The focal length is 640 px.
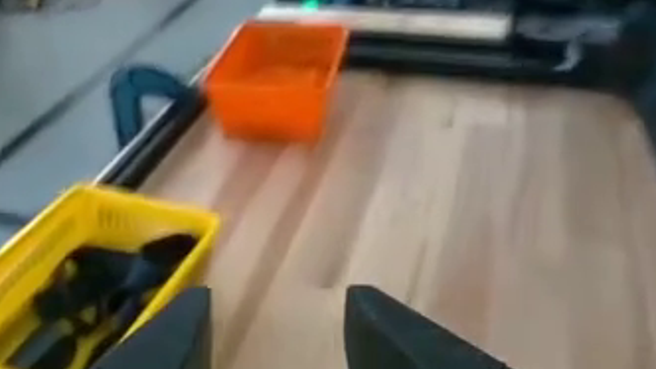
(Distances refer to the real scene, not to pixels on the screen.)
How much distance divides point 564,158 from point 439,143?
0.097 meters

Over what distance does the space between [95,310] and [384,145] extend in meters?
0.297

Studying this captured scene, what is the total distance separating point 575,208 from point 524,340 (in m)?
0.146

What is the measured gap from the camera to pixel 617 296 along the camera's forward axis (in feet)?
1.375

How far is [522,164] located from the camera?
1.787 feet

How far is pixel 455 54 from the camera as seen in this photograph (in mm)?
686

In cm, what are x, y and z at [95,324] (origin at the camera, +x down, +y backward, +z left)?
(8.2, -35.5, 13.5)

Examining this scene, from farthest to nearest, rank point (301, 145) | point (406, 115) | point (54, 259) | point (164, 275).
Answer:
point (406, 115) → point (301, 145) → point (54, 259) → point (164, 275)

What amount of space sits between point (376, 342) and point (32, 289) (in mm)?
347

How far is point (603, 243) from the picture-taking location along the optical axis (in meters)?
0.461

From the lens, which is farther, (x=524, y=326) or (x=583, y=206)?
(x=583, y=206)

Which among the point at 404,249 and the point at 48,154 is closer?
the point at 404,249

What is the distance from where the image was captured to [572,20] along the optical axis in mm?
362

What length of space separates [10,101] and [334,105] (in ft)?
7.687

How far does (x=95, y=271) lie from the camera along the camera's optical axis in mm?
376

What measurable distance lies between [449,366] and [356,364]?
0.024 meters

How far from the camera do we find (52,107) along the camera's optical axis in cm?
250.2

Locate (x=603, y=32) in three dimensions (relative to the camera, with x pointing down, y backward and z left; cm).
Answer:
(-7.8, -35.8, -14.0)

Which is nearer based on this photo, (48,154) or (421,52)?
(421,52)

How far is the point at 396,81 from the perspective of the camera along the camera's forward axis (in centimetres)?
67.3

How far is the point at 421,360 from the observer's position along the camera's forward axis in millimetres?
79

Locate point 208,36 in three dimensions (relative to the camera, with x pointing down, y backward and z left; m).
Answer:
(-0.725, -3.111, 0.590)

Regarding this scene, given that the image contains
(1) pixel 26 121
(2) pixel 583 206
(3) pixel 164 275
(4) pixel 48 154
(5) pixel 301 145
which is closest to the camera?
(3) pixel 164 275
